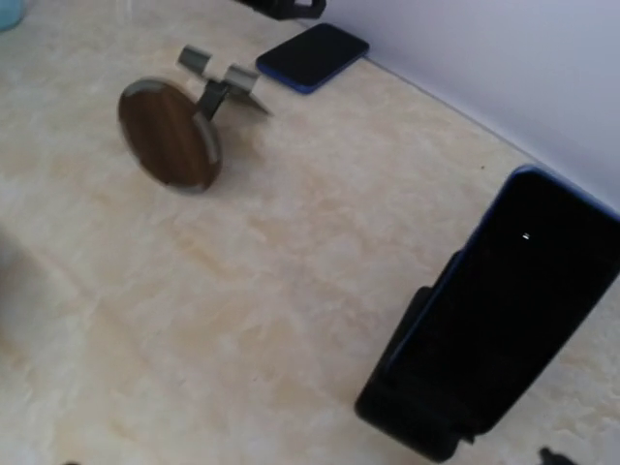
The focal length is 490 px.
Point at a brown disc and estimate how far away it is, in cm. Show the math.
Position in the image: (170, 138)
Edges: (127, 87), (210, 184)
Apparent size = √((210 − 127)² + (184 − 87)²) = 128 px
Real size ≈ 9.2 cm
Distance = focal length × real size ÷ apparent size = 490 × 9.2 ÷ 128 = 35.2 cm
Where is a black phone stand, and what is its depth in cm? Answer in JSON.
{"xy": [392, 412], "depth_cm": 30.1}
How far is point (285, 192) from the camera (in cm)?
40.5
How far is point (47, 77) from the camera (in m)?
0.44
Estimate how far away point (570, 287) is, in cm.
22.1
